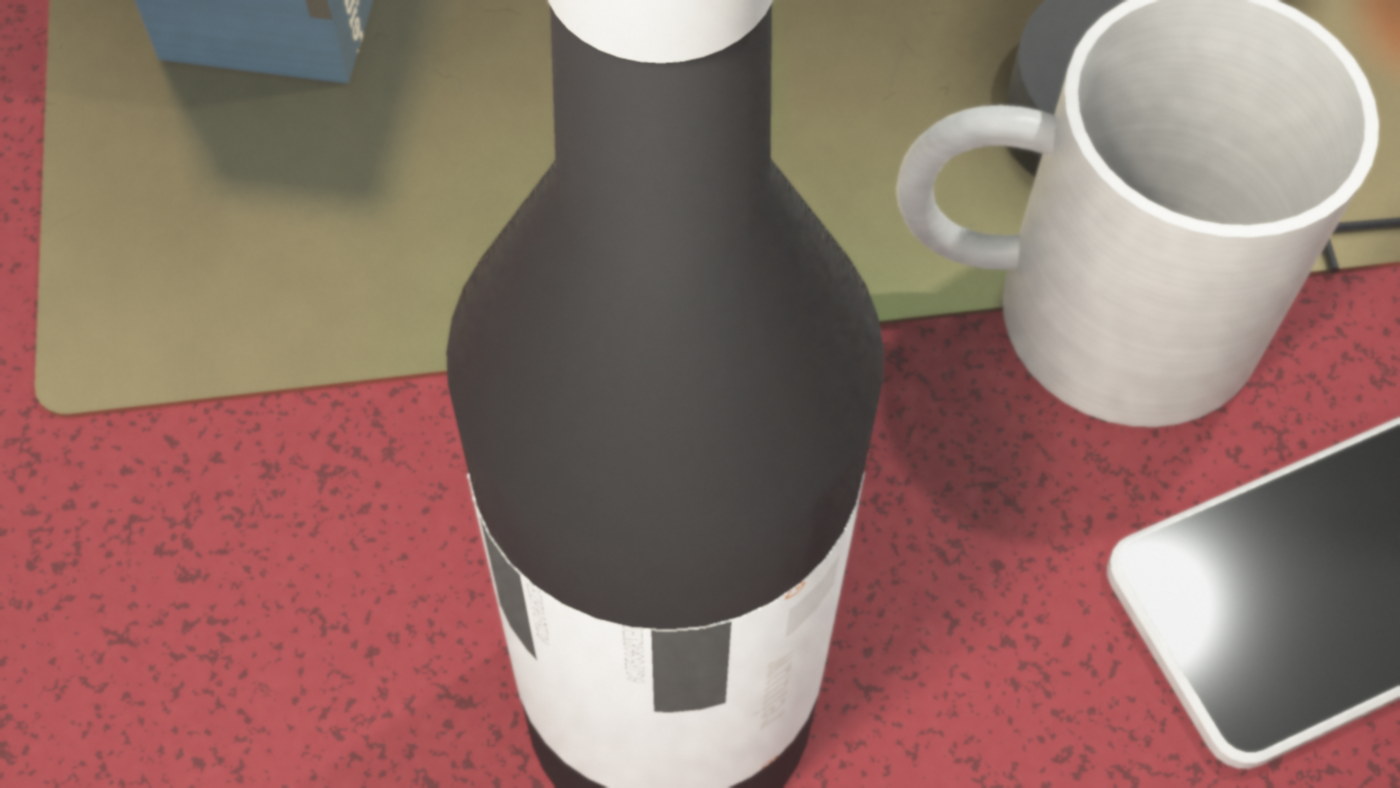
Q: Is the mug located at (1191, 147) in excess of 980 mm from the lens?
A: no
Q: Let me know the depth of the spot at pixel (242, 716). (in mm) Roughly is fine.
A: 478 mm
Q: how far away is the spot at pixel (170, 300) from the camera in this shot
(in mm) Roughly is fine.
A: 534 mm
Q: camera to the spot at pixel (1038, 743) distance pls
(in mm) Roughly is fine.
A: 477 mm
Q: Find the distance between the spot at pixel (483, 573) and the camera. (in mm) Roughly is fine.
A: 498 mm
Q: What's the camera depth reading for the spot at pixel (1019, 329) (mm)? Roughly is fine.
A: 521 mm
